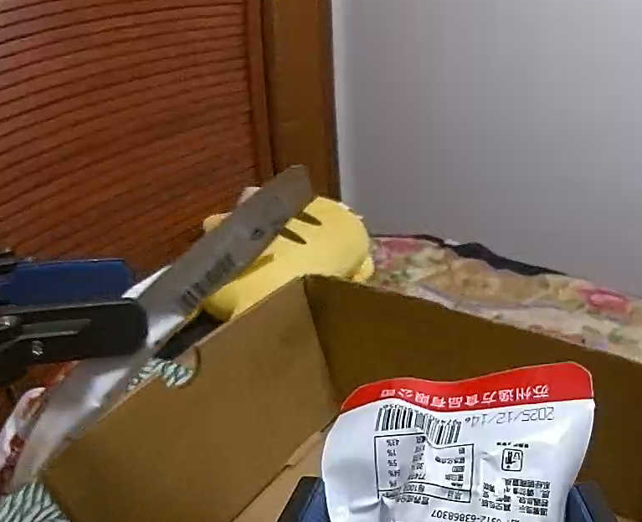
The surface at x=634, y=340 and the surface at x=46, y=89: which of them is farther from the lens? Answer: The surface at x=634, y=340.
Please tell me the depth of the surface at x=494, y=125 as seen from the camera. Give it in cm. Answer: 183.8 centimeters.
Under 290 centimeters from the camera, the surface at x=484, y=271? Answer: Yes.
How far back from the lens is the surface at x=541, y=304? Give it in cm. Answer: 104.6 centimeters.
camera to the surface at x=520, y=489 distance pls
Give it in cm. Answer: 10.2 centimeters.
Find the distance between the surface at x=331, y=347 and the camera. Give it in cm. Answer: 39.5 centimeters.
